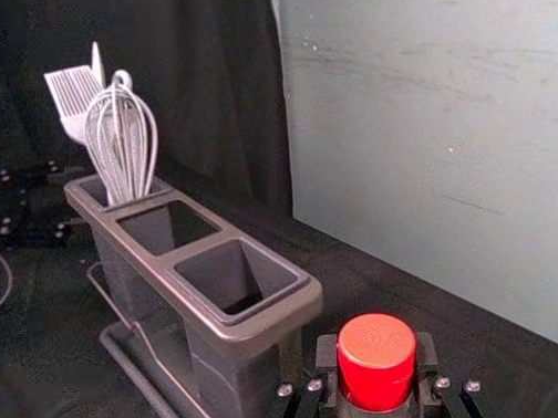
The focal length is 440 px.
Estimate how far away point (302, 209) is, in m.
1.079
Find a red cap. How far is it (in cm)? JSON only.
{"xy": [375, 343], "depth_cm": 14.3}
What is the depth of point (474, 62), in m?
0.673
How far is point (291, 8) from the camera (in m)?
0.883
